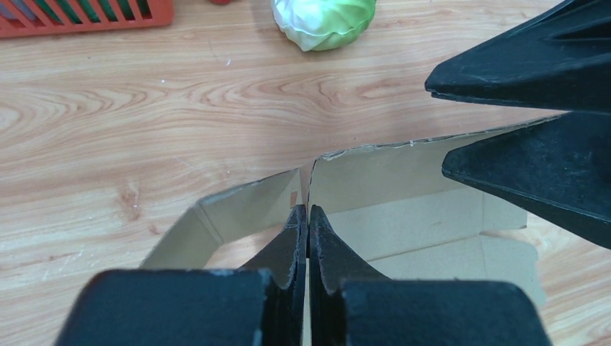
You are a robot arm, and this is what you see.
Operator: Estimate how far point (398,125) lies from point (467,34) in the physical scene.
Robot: ~16.0 centimetres.
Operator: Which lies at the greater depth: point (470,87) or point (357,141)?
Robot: Point (357,141).
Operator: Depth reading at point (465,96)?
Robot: ~10.4 centimetres.
